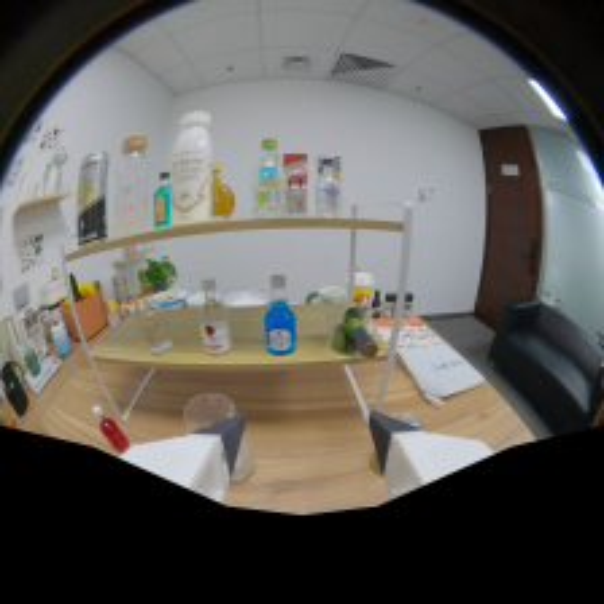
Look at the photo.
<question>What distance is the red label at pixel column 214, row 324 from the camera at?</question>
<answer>0.274 metres</answer>
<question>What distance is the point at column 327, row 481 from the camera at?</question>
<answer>0.260 metres</answer>
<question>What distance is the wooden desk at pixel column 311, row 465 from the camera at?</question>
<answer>0.290 metres</answer>
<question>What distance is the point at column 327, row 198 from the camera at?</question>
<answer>0.327 metres</answer>
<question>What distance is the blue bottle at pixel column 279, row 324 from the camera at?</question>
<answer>0.281 metres</answer>
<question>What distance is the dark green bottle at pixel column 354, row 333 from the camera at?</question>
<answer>0.269 metres</answer>
